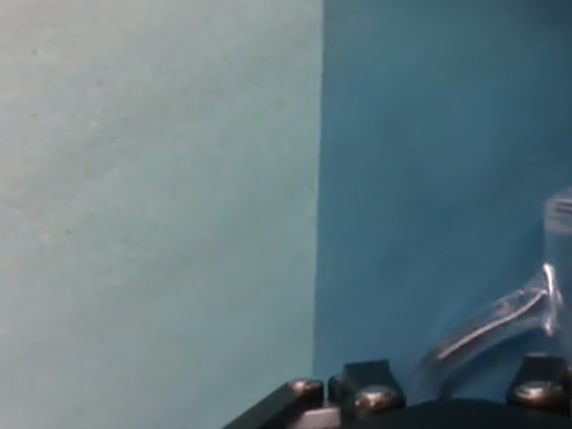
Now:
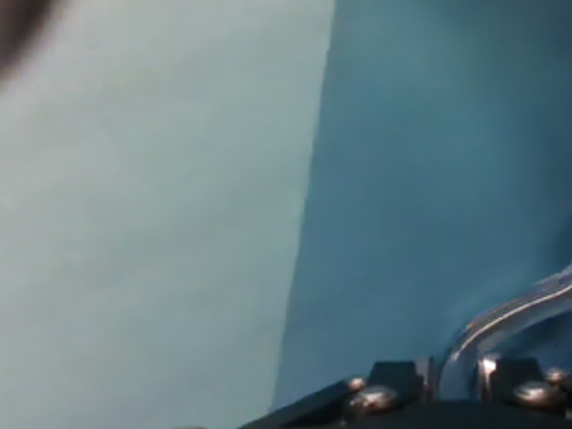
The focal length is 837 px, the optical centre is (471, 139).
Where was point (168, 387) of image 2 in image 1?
[216, 385]
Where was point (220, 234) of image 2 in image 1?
[244, 241]
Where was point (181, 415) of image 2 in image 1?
[231, 408]
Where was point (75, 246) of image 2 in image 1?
[111, 268]
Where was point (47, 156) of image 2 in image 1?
[73, 190]
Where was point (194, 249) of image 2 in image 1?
[222, 258]
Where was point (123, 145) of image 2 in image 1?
[142, 171]
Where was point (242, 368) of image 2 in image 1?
[282, 360]
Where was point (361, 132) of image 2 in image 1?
[366, 127]
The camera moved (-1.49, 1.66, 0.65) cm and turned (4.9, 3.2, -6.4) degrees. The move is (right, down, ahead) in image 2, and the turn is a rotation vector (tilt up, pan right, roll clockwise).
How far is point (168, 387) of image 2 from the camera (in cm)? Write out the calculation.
Match in image 1: (216, 385)
Lens distortion: small
Without the rotation = (216, 385) rotated by (-4.9, -3.2, 6.4) degrees = (124, 436)
Parallax in y = 436 - 387 = 49 px
Pixels from centre = 436 - 139 = 297 px
Depth = (focal length × move down - pixels from centre × move ahead) / parallax = (837 × 1.66 - 297 × 0.65) / 49 = (1389.42 - 193.05) / 49 = 1196.37 / 49 = 24.4 cm
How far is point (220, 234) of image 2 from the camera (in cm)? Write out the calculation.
Match in image 1: (244, 241)
Lens distortion: small
Without the rotation = (244, 241) rotated by (-4.9, -3.2, 6.4) degrees = (175, 287)
Parallax in y = 287 - 234 = 53 px
Pixels from centre = 287 - 139 = 148 px
Depth = (focal length × move down - pixels from centre × move ahead) / parallax = (837 × 1.66 - 148 × 0.65) / 53 = (1389.42 - 96.2) / 53 = 1293.22 / 53 = 24.4 cm
